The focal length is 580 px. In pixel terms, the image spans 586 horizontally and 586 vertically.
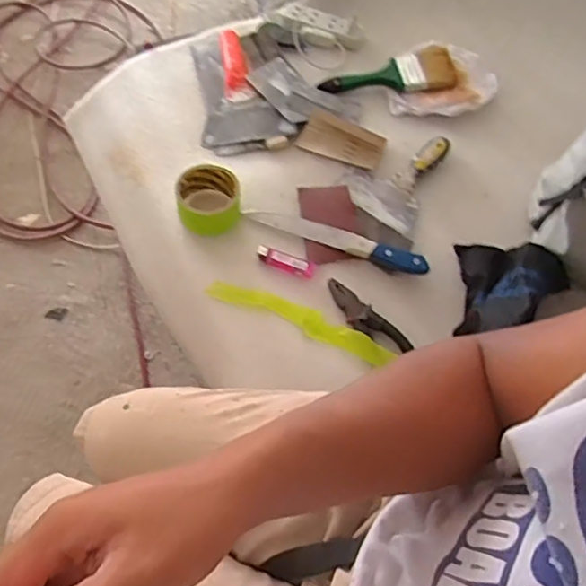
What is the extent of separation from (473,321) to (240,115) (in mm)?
479

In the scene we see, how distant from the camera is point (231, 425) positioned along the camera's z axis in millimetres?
537

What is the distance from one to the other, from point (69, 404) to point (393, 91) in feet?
2.811

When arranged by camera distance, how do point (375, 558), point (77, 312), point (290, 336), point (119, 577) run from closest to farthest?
point (119, 577) < point (375, 558) < point (290, 336) < point (77, 312)

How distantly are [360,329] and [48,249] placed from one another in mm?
919

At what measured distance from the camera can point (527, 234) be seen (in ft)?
2.824

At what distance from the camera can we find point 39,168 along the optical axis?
4.684 feet

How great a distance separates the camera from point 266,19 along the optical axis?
3.282 ft

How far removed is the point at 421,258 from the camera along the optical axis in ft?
2.541

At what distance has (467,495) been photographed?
45.3 centimetres

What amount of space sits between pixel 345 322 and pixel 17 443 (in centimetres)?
76.4

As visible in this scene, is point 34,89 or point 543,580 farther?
point 34,89

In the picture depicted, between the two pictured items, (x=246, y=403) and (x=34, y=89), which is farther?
(x=34, y=89)

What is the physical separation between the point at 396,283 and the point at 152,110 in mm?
475

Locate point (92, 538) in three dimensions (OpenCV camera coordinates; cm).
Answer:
(-9.0, 11.0, 25.4)

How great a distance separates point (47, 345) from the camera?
1223mm

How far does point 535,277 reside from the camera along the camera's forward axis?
691mm

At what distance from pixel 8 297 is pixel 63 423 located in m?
0.340

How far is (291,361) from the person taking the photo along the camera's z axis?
0.727 meters

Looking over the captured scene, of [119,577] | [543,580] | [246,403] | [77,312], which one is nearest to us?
[119,577]

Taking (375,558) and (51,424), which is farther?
(51,424)

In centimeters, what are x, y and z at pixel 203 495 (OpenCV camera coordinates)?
(-4.4, 9.7, 27.6)

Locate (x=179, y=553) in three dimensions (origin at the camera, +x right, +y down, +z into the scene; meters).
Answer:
(-0.051, 0.116, 0.255)
